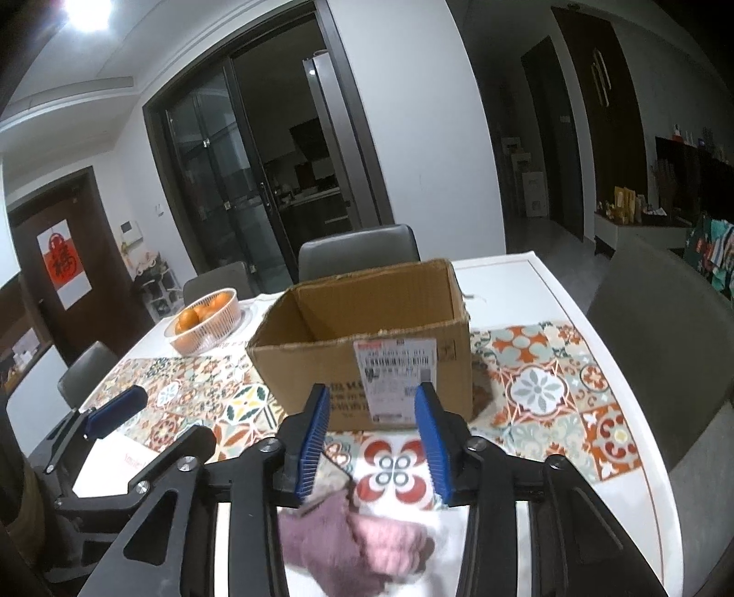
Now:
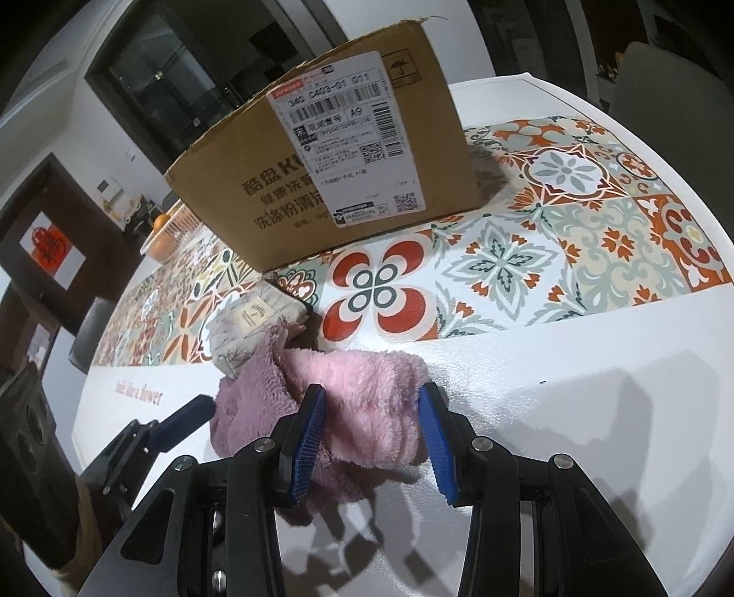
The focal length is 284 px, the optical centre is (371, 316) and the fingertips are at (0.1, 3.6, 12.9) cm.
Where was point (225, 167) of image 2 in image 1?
[305, 372]
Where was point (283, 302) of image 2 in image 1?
[329, 468]
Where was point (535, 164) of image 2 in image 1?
[516, 383]
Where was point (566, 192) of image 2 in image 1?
[531, 411]
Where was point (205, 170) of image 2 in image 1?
[287, 367]
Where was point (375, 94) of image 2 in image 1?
[425, 363]
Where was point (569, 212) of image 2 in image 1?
[528, 430]
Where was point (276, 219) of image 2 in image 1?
[330, 408]
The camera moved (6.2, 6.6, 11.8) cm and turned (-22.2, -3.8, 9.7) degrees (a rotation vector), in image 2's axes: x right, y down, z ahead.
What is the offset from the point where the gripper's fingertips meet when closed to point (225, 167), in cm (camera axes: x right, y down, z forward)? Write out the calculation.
In image 1: (305, 372)
Lens distortion: too large to triangulate
Depth by eye ≈ 17.3 cm
Right of the camera ≈ -11.0 cm
Down from the camera ≈ -11.3 cm
Offset = (right, down, depth) - fingertips = (-11.0, -11.3, 17.3) - (0.1, 3.6, 12.9) = (-11.1, -14.9, 4.4) cm
Between the fingers? no
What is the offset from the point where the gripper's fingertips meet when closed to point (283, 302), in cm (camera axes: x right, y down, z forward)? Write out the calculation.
In image 1: (329, 468)
Lens distortion: noticeable, but triangulation still works here
Corrected for the turn = (329, 468) rotated by (22.2, 3.8, -9.7) degrees = (366, 348)
Shift in x = 366 - 283 = 83 px
Pixels from centre = 366 - 371 = -5 px
Depth = (focal length · move right - pixels from centre · move ahead) / shift = (284 · 6.2 - (-5) · 11.8) / 83 = (1760.8 - (-59)) / 83 = 1819.8 / 83 = 21.9 cm
Right of the camera ≈ -7.0 cm
Down from the camera ≈ -1.1 cm
Offset = (right, down, depth) - fingertips = (-7.0, -1.1, 21.9) - (0.1, 3.6, 12.9) = (-7.1, -4.7, 9.0) cm
Between the fingers? no
